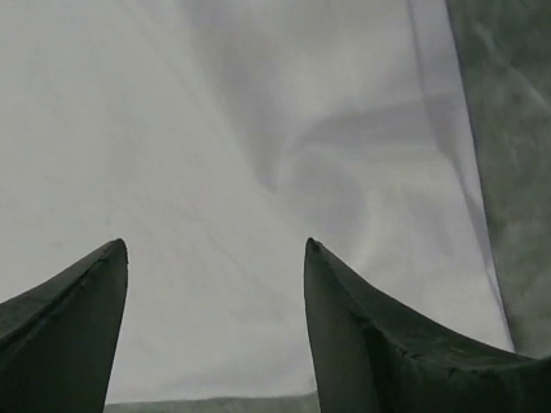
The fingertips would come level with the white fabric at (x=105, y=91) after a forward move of 10cm.
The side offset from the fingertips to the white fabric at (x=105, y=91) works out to 5cm left.
